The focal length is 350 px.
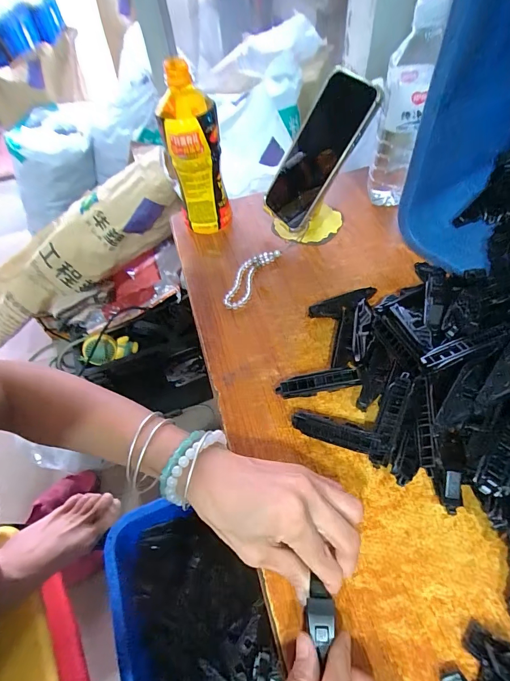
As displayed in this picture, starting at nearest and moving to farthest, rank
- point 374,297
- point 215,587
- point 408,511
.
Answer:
1. point 408,511
2. point 374,297
3. point 215,587

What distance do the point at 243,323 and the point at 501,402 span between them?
0.827 ft

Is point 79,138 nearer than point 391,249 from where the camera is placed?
No

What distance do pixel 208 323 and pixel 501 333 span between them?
283 mm

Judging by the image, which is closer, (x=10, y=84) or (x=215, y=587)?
(x=215, y=587)

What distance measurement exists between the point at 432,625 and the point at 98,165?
1.30 m

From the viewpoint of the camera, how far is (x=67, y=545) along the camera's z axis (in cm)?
45.3

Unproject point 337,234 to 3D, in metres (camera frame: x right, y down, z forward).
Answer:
(0.113, -0.145, 0.481)

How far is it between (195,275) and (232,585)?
18.48 inches

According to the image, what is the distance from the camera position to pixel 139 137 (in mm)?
1047

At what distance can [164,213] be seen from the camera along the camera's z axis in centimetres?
69.7

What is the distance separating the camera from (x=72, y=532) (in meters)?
0.47

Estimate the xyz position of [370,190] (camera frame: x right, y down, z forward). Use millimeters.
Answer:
(172, -221, 521)

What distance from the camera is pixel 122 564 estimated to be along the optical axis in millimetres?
558

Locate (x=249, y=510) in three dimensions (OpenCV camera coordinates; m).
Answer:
(-0.003, 0.109, 0.226)

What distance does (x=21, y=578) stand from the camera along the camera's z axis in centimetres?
41.0

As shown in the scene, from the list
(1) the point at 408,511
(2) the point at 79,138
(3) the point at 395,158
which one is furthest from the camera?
(2) the point at 79,138

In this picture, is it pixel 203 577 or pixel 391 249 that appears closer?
pixel 391 249

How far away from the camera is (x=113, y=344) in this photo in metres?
0.76

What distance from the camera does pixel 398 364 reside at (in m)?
0.33

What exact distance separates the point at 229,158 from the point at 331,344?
63.4 cm

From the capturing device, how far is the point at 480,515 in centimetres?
27.2

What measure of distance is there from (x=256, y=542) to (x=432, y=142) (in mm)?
427
